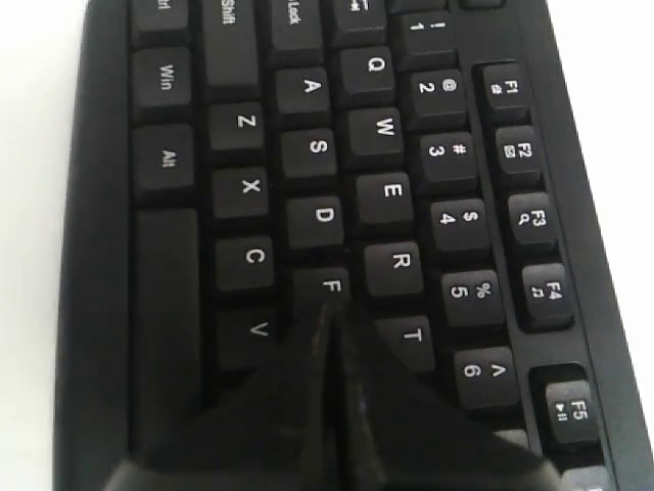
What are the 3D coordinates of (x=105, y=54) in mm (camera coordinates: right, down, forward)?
(-64, -49, 146)

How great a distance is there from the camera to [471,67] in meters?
0.147

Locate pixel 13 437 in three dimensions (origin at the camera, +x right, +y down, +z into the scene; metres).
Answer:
(-0.082, 0.055, 0.132)

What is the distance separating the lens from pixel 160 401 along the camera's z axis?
4.74 inches

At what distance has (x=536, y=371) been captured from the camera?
125mm

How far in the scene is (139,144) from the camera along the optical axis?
13.7 centimetres

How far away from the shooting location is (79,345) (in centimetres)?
12.6

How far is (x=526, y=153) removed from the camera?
0.453ft

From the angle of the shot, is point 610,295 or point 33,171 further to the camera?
point 33,171

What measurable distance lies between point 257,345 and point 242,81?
0.072m

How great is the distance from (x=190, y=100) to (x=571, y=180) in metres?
0.107

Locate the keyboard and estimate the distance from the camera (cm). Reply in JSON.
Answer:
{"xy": [318, 153], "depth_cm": 13.6}

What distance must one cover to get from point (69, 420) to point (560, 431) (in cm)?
11.7

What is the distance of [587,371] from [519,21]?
0.101 metres

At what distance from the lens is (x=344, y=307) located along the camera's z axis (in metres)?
0.113

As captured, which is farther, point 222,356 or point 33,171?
point 33,171

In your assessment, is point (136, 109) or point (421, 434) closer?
point (421, 434)

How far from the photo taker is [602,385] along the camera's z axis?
4.92 inches
